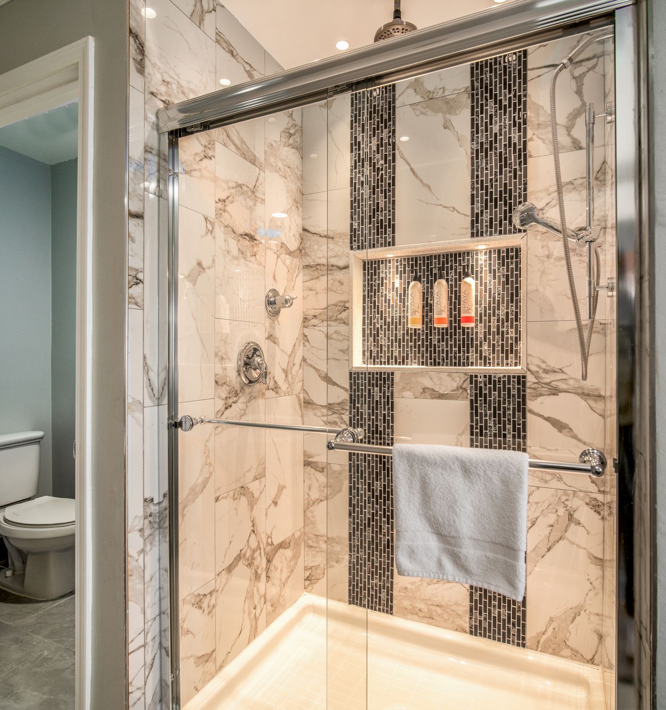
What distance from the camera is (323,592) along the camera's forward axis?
1.28m

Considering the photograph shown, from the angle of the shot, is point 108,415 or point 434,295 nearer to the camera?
point 434,295

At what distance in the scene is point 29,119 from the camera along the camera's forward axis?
2230 millimetres

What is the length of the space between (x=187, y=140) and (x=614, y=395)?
55.7 inches

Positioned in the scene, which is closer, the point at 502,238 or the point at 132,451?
the point at 502,238

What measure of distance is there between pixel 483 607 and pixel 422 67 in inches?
55.7

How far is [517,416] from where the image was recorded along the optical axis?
3.33ft

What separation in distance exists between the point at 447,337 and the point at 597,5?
2.47 feet

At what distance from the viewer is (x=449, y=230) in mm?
1067

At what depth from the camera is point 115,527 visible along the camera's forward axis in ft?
4.17

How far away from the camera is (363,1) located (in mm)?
1614

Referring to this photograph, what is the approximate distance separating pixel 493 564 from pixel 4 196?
3.00 meters

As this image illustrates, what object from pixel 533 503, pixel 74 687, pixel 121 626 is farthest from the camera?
pixel 74 687

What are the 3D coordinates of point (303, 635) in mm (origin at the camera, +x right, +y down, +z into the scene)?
(-98, 922, 1417)

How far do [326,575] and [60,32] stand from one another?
189cm

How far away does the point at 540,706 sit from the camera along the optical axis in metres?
1.13

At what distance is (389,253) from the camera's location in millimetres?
1120

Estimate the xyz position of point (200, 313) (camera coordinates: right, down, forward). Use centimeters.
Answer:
(-43, -14, 141)

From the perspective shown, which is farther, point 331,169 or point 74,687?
point 74,687

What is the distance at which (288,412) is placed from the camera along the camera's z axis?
4.48 feet

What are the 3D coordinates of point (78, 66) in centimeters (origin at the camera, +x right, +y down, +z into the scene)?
(-80, -91, 135)

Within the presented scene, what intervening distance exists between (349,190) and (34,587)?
7.66 feet

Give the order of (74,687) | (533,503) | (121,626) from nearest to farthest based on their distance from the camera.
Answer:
(533,503) < (121,626) < (74,687)
